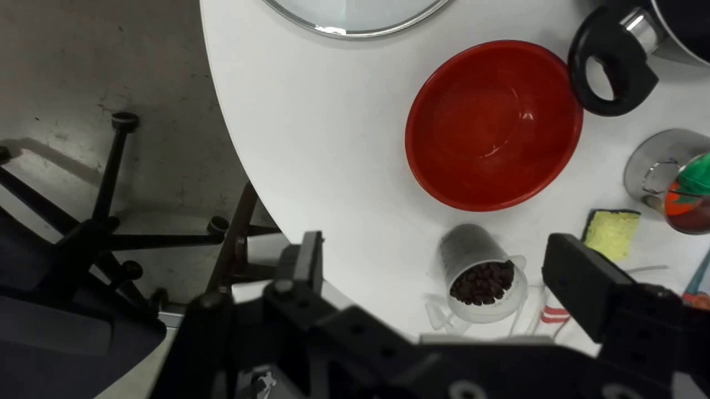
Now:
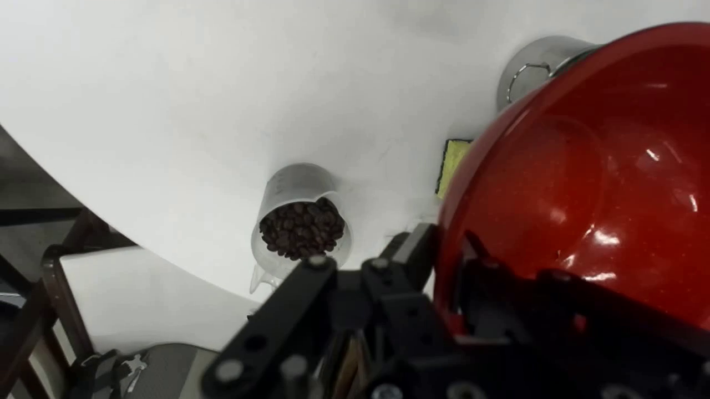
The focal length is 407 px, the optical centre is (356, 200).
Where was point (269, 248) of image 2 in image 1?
[452, 294]
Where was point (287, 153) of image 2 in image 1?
[459, 217]
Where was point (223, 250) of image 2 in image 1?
[392, 290]
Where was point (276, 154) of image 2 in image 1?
[451, 217]
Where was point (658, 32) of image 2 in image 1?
out of view
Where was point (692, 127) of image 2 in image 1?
out of view
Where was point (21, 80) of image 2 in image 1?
[281, 162]
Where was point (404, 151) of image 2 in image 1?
[554, 217]
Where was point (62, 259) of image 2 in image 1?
[233, 286]
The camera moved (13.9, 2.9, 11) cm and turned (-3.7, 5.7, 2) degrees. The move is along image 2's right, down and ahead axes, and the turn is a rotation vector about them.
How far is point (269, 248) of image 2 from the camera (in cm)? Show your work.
Same point in image 1: (452, 294)
Lens distortion: small
With the camera's turn undone = (452, 294) rotated by (3.7, -5.7, -2) degrees = (412, 263)
Shift in x = 412 - 269 = 143 px
Pixels from centre = 412 - 356 = 56 px
Depth = (focal length * move right - pixels from centre * move ahead) / shift = (407 * 13.9 - 56 * 11) / 143 = (5657.3 - 616) / 143 = 5041.3 / 143 = 35.3 cm
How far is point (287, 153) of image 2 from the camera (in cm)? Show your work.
Same point in image 1: (459, 217)
Lens distortion: small
With the camera's turn undone = (459, 217) rotated by (3.7, -5.7, -2) degrees = (417, 188)
Shift in x = 417 - 287 = 130 px
Pixels from centre = 417 - 356 = 61 px
Depth = (focal length * move right - pixels from centre * move ahead) / shift = (407 * 13.9 - 61 * 11) / 130 = (5657.3 - 671) / 130 = 4986.3 / 130 = 38.4 cm
